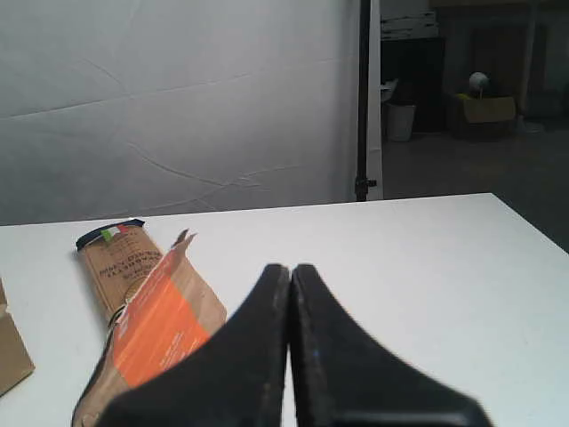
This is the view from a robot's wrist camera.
the brown pouch seen at (155, 333) camera distance - 213mm
TCP correction for the brown pouch seen at (155, 333) - left by 63mm / down by 63mm
